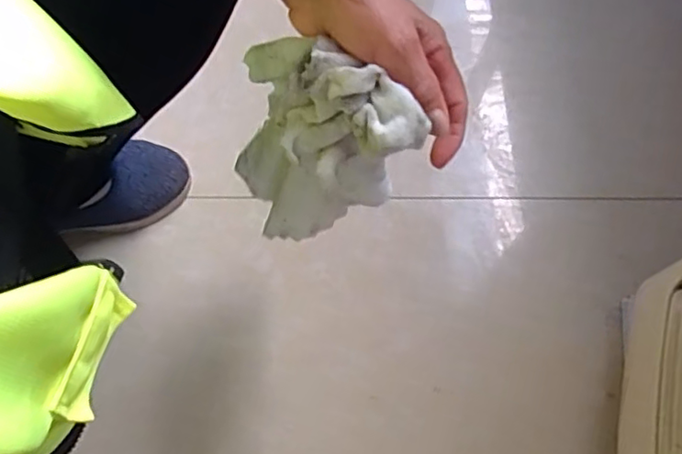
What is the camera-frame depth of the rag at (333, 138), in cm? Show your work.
Edges: (301, 36), (301, 241)
Physical size across the view ≈ 12.9 cm
Size in pixels = 241 − 36 = 205 px
Focal length ≈ 620 px
Distance from the camera = focal length × physical size / size in pixels = 620 × 12.9 / 205 = 39.0 cm
